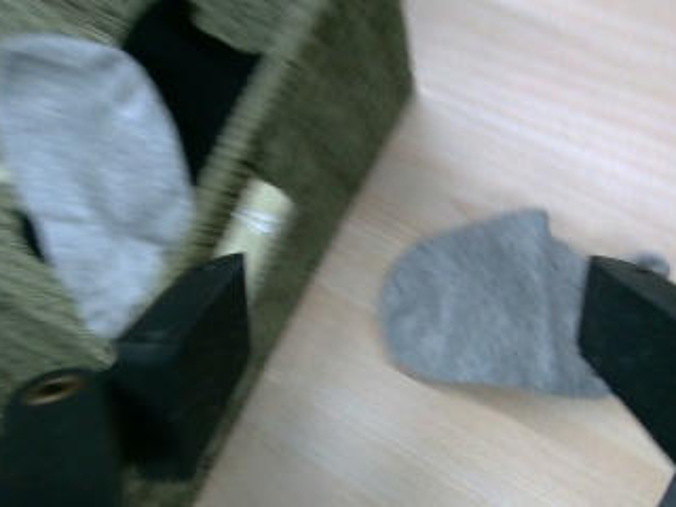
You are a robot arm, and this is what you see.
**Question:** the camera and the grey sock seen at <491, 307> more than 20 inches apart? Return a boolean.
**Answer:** false

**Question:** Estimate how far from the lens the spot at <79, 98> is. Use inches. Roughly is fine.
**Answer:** About 9 inches from the camera.

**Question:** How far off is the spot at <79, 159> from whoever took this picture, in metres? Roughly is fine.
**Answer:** Looks like 0.22 metres.

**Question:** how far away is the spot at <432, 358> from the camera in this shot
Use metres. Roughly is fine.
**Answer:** I'd say 0.22 metres.

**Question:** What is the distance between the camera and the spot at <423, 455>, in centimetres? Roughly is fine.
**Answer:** Approximately 22 centimetres.

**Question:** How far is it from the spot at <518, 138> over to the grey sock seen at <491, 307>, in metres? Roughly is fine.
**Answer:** Around 0.09 metres.

